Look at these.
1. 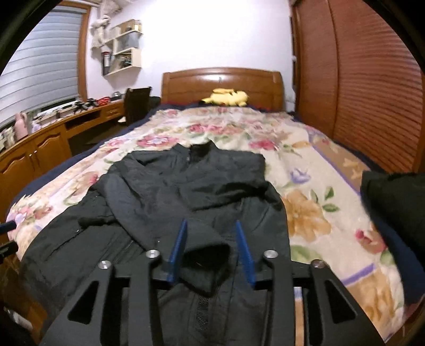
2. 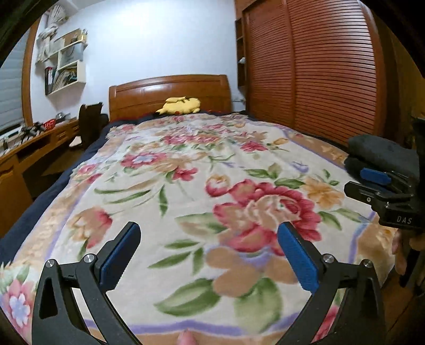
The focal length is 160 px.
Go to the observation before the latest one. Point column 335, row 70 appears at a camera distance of 0.68 m.
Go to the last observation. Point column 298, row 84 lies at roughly 0.90 m from the camera.
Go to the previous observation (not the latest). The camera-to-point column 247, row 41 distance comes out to 1.40 m.
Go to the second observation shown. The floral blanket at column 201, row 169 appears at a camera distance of 0.57 m.
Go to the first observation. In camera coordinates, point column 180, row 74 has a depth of 1.65 m.
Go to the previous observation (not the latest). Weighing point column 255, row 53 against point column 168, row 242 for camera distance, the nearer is point column 168, row 242.
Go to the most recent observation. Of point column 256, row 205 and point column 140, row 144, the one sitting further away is point column 140, row 144.
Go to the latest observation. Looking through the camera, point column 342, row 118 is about 0.65 m away.
